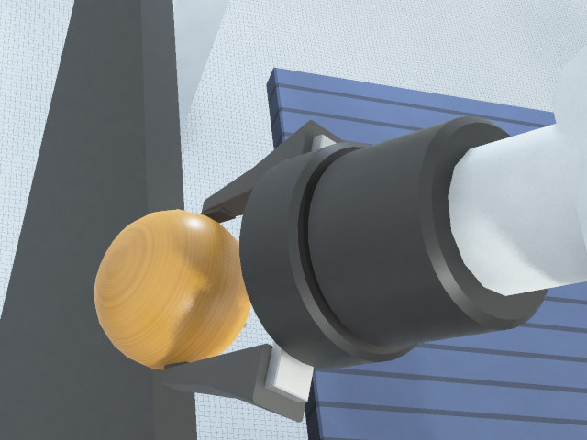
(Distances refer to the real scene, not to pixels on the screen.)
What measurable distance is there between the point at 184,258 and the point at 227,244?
2.4 cm

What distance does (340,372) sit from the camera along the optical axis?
0.950 meters

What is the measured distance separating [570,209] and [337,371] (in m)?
0.610

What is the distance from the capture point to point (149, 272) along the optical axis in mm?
490

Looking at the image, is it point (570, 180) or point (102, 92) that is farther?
point (102, 92)

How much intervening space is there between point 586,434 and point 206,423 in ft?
2.837

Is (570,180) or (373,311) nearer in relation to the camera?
(570,180)

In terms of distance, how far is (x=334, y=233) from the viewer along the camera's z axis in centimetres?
40.8

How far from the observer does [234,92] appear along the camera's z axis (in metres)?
2.215

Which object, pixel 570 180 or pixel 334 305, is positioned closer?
pixel 570 180

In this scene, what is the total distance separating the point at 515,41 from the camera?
2.588 m

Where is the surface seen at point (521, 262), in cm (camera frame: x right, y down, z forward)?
(7.2, 1.3, 37.5)

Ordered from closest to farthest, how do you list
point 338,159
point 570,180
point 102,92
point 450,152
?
point 570,180, point 450,152, point 338,159, point 102,92

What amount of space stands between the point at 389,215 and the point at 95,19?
575mm

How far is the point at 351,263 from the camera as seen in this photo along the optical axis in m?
0.403

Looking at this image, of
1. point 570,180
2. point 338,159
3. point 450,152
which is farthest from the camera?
point 338,159

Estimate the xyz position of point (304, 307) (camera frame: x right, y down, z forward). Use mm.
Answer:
(4, 31, 418)

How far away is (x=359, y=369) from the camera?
958 millimetres

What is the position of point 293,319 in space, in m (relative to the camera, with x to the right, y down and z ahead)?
(0.000, 0.036, 0.425)

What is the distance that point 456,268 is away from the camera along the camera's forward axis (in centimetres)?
38.3

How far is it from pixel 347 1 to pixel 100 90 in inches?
67.14

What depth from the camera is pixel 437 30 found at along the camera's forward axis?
252.5 centimetres

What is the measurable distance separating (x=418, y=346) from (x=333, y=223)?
0.599 metres
